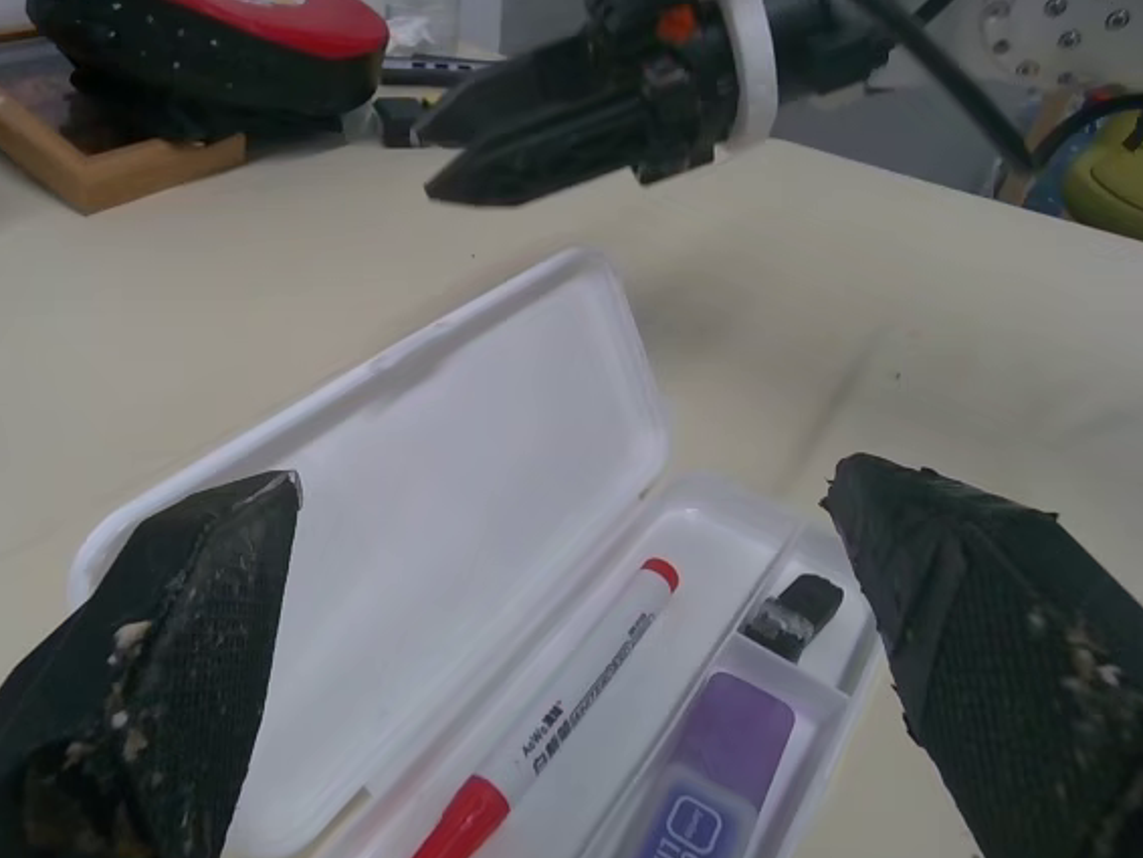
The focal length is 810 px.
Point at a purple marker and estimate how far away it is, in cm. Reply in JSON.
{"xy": [679, 856], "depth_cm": 18.8}
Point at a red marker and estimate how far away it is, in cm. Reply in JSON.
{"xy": [499, 782], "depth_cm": 20.4}
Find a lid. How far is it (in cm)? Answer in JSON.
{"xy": [469, 463], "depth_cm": 22.7}
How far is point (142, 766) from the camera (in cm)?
6.0
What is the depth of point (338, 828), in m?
0.194
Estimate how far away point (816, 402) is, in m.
0.360
